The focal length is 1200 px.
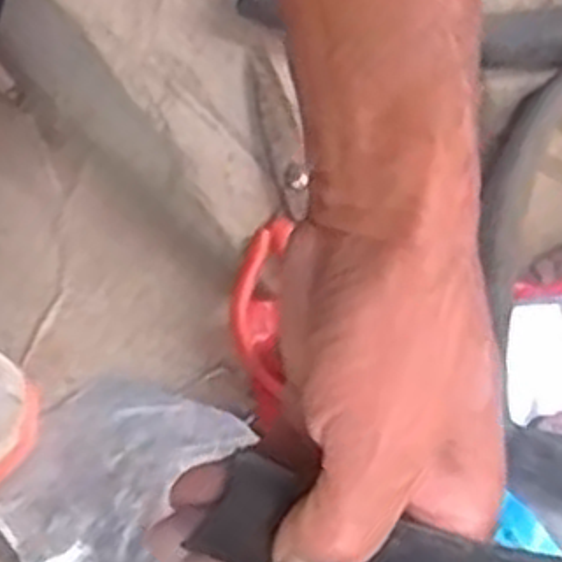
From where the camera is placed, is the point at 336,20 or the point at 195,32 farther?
the point at 195,32

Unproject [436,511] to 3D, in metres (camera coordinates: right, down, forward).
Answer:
(0.044, 0.065, 0.334)

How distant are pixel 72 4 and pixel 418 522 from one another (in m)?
0.42

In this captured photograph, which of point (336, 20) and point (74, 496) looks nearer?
point (336, 20)

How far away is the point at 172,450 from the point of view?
0.59m

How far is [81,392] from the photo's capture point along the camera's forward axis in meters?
0.61

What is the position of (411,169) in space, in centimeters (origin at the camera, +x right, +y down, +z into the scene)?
(3.6, -3.0, 32.9)

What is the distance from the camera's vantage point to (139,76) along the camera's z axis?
658mm

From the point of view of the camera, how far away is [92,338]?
2.068ft

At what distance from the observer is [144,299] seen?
2.119 feet

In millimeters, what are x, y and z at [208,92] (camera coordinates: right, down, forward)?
(-40, -103, 666)

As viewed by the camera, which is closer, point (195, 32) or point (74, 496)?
point (74, 496)

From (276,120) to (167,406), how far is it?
0.17 m

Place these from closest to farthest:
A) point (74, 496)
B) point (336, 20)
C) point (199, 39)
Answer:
1. point (336, 20)
2. point (74, 496)
3. point (199, 39)

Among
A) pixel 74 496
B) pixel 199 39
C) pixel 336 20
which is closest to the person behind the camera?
pixel 336 20

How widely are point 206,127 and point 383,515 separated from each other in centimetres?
37.8

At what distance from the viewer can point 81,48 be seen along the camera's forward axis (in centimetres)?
67.0

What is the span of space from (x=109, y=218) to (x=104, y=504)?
6.82 inches

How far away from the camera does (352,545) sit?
0.32 meters

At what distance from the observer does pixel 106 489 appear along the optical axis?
0.57 m

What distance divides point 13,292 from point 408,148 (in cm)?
35.9

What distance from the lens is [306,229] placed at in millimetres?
354

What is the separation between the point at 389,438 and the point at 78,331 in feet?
1.14
